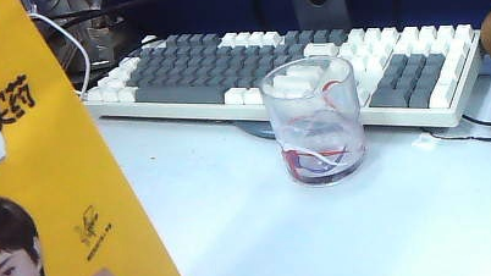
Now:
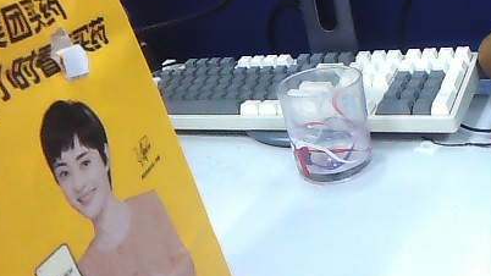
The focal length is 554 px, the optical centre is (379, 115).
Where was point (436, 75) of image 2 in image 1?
[435, 59]
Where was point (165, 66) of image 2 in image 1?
[145, 44]
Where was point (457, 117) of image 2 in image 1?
[458, 110]
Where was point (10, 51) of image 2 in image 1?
out of view
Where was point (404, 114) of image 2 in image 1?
[401, 106]
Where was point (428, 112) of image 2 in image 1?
[426, 105]
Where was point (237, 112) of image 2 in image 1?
[221, 102]
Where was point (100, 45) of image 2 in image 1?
[24, 111]
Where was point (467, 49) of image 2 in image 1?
[468, 27]
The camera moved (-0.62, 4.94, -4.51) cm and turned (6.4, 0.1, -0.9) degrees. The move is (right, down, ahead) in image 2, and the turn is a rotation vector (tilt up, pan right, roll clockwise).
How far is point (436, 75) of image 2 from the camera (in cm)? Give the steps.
Same point in image 1: (435, 59)
Lens distortion: small
With the camera's turn undone = (435, 59) rotated by (-6.4, -0.1, 0.9) degrees = (434, 122)
Parallax in y = 122 - 75 = 47 px
Pixels from centre = 122 - 115 = 7 px
Depth = (focal length * move down - pixels from centre * move ahead) / parallax = (554 * 4.94 - 7 * (-4.51)) / 47 = (2736.76 - (-31.57)) / 47 = 2768.33 / 47 = 58.9 cm
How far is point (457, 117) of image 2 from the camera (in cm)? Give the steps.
Same point in image 1: (458, 110)
Lens distortion: small
With the camera's turn undone = (458, 110) rotated by (-6.4, -0.1, 0.9) degrees = (457, 173)
Parallax in y = 173 - 117 = 56 px
Pixels from centre = 173 - 115 = 58 px
Depth = (focal length * move down - pixels from centre * move ahead) / parallax = (554 * 4.94 - 58 * (-4.51)) / 56 = (2736.76 - (-261.58)) / 56 = 2998.34 / 56 = 53.5 cm
